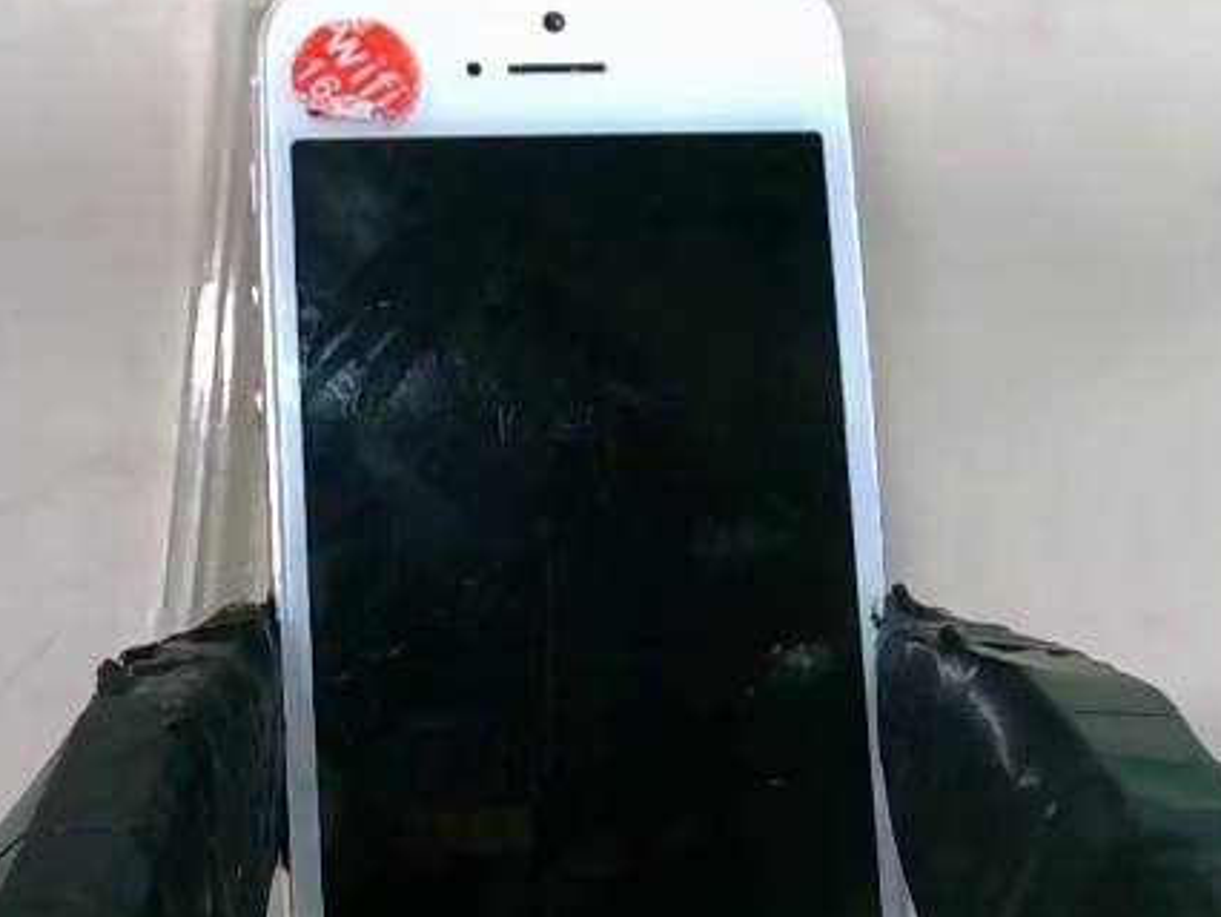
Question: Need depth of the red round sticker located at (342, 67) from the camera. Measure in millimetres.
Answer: 101 mm.

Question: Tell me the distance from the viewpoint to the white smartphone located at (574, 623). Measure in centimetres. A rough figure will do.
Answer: 10 cm.

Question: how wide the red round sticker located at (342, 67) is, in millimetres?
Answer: 11 mm.

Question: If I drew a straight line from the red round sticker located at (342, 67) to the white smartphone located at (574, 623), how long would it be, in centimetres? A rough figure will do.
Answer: 5 cm.

